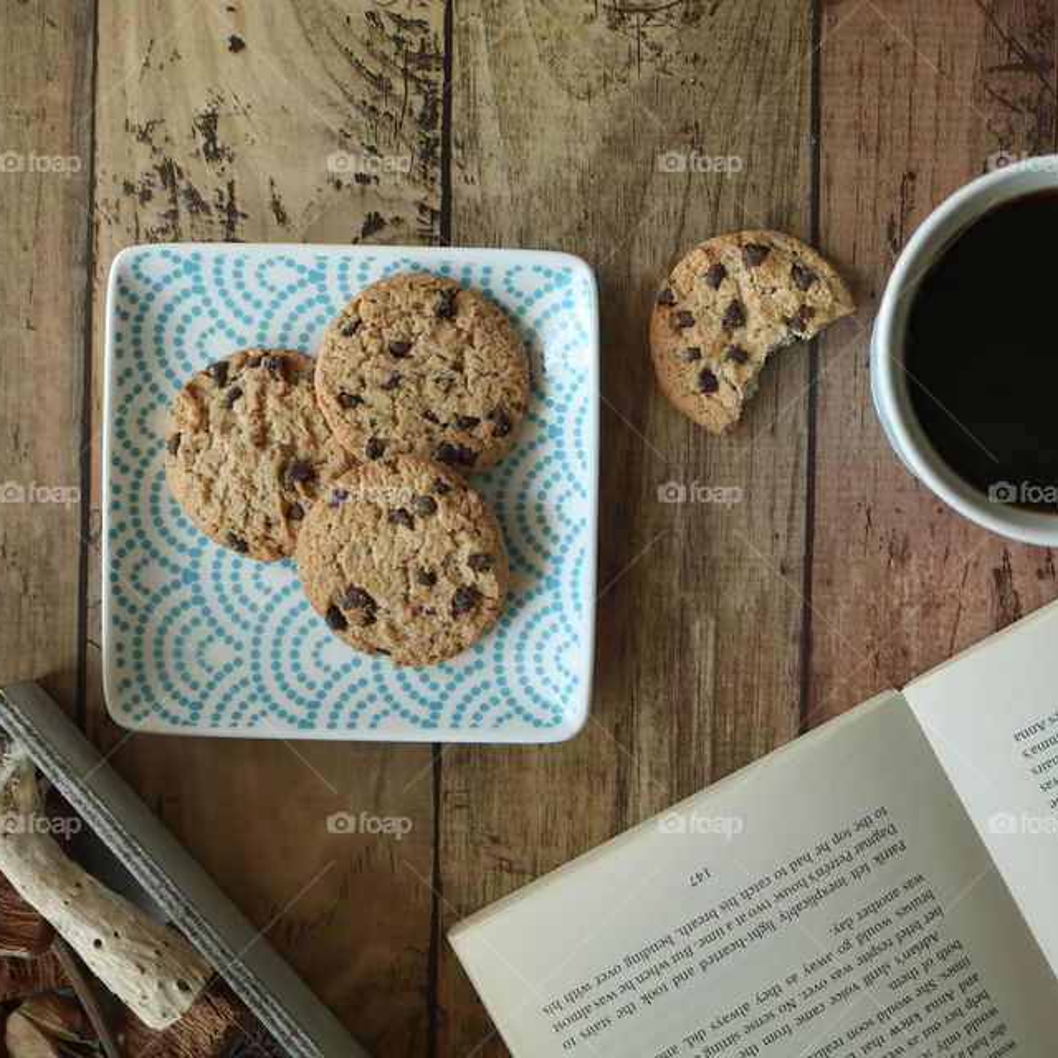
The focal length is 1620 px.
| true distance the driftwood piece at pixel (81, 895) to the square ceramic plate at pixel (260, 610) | 8 cm |
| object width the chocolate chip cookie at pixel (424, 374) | 5 cm |
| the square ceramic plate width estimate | 14 cm |
